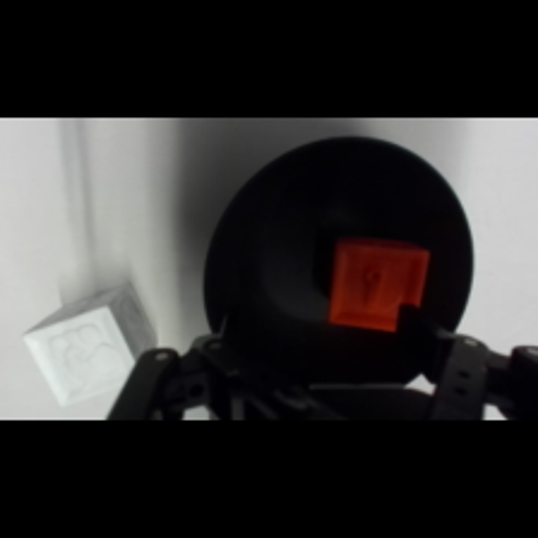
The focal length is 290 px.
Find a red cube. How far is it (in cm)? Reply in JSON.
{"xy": [378, 284], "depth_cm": 19.5}
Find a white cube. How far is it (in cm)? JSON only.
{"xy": [90, 347], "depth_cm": 18.0}
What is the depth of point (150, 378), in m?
0.090
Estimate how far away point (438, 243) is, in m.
0.200
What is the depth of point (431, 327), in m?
0.125
